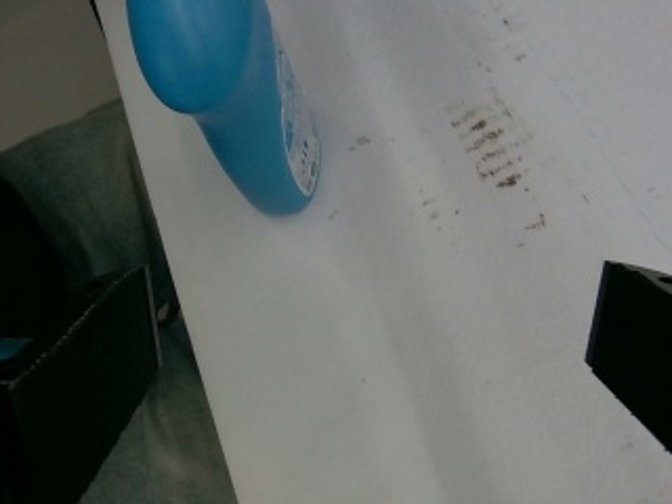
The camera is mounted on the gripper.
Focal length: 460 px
Please tell me whether the spot at pixel x=471, y=271 or the bottle at x=240, y=99 is farther from the camera.
=> The spot at pixel x=471, y=271, by depth.
What's the range from the camera to the spot at pixel x=465, y=479?
=> Approximately 260 millimetres.
depth of the spot at pixel x=599, y=238
=> Looks like 285 millimetres.
From where this photo was taken, how far away is the spot at pixel x=666, y=404?
=> The spot at pixel x=666, y=404 sits about 80 millimetres away.
From where this photo was taken, how far away is the spot at pixel x=236, y=51?
=> The depth is 181 millimetres.
Is the spot at pixel x=303, y=192 in excess of 200 millimetres from the lens? Yes or no?
=> Yes.
camera to the spot at pixel x=326, y=282 distance pls
=> It's roughly 304 millimetres from the lens.
